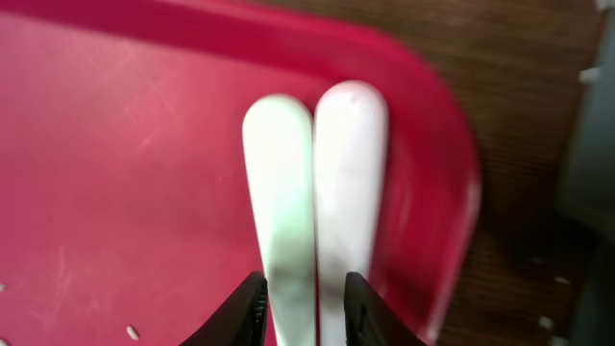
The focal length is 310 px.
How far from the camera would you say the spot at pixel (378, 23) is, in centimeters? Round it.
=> Looks like 10 cm.
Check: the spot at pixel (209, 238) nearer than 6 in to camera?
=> yes
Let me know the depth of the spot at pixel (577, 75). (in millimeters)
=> The camera is 99 mm from the spot at pixel (577, 75).
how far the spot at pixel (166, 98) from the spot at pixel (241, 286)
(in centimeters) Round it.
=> Best guess: 7 cm.
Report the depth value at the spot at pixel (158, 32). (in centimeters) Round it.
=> I'd say 10 cm.
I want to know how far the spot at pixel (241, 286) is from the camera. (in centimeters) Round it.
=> Roughly 8 cm from the viewpoint.
